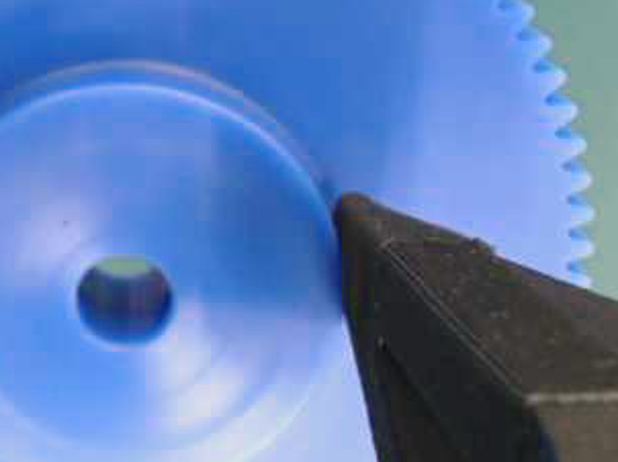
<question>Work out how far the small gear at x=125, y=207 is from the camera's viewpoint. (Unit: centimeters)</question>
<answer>Its depth is about 15.4 centimetres.</answer>
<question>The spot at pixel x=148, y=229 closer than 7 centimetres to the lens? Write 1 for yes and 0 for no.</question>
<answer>0</answer>
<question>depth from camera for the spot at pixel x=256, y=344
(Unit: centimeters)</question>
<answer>Approximately 16.2 centimetres.</answer>
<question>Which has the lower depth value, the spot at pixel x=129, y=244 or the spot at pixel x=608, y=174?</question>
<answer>I'd say the spot at pixel x=129, y=244.</answer>
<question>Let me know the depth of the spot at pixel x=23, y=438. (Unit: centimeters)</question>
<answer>About 16.1 centimetres.</answer>
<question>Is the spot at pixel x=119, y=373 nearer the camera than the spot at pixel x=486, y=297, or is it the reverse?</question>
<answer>The spot at pixel x=486, y=297 sits closer.</answer>
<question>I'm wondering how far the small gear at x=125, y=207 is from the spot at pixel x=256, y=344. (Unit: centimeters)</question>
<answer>Approximately 2.4 centimetres.</answer>
